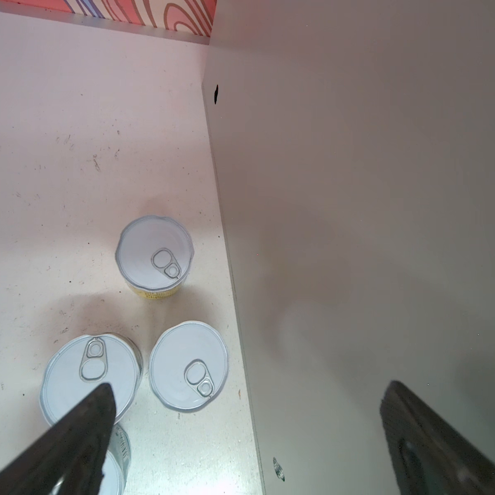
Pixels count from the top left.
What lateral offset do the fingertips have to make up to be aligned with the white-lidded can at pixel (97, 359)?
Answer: left: 0.127 m
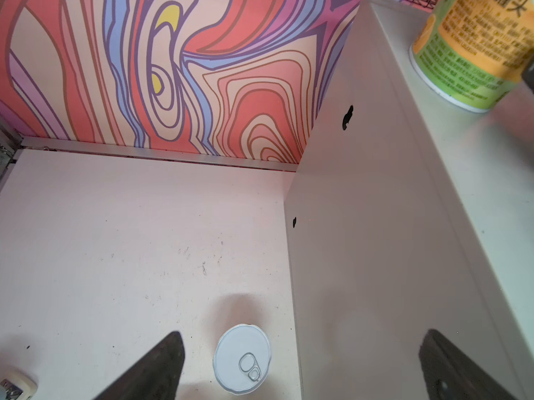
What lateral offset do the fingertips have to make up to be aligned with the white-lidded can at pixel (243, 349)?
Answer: left: 0.074 m
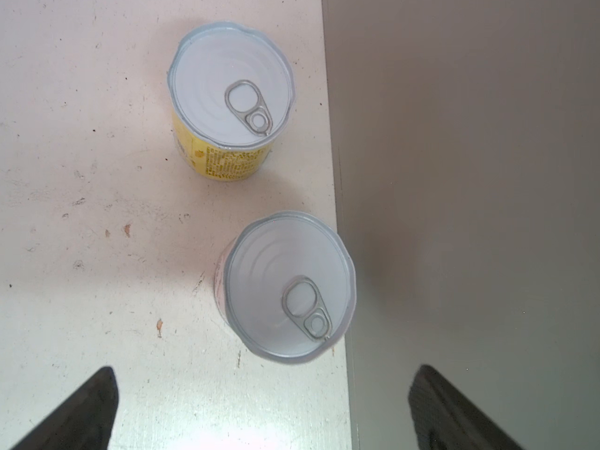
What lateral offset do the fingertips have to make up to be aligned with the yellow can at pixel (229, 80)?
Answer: left: 0.017 m
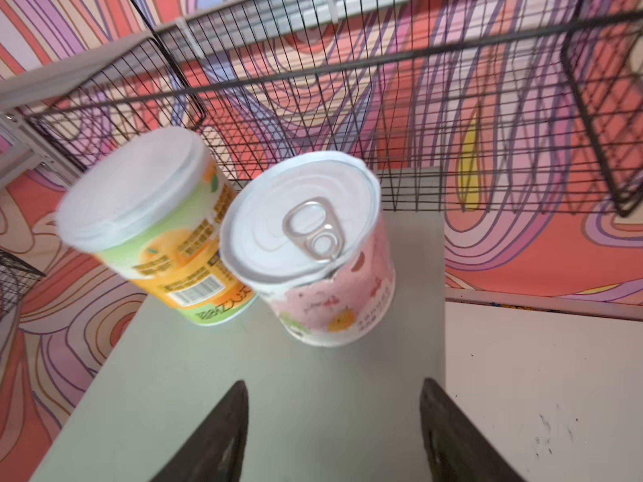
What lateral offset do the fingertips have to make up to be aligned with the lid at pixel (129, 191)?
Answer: left: 0.088 m
